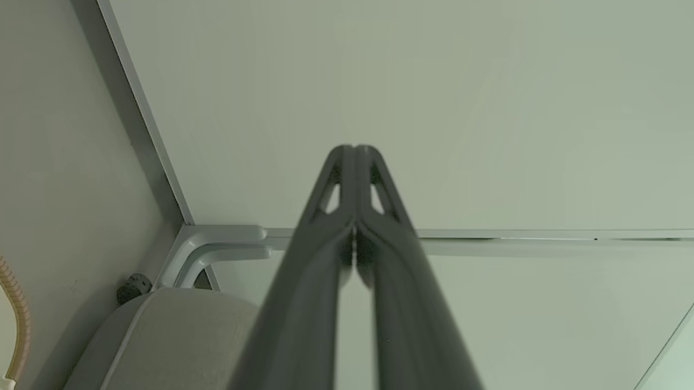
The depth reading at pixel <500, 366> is 1192 millimetres.
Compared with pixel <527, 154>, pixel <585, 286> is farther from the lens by 193 millimetres.
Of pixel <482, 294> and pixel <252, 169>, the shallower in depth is pixel <252, 169>.
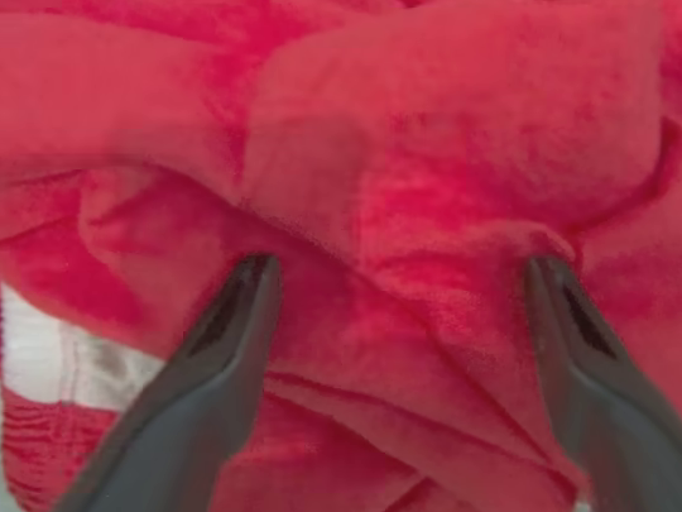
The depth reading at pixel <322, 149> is 96 millimetres.
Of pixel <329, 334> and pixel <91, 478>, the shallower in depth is pixel <91, 478>.
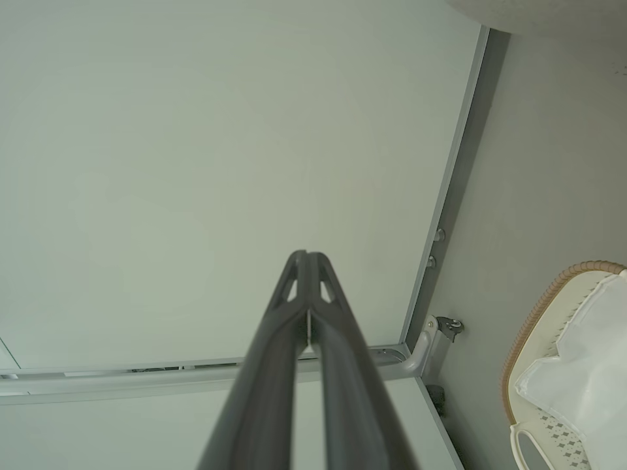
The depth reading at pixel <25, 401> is 771 millimetres.
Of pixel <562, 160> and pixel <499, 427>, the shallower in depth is pixel <562, 160>.
